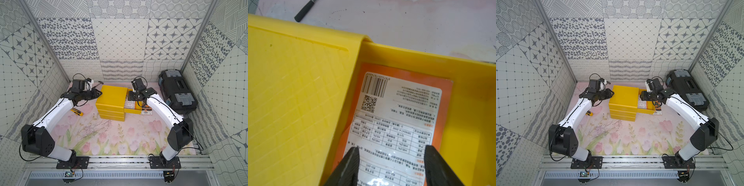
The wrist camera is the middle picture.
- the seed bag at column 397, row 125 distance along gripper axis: 4.5 cm
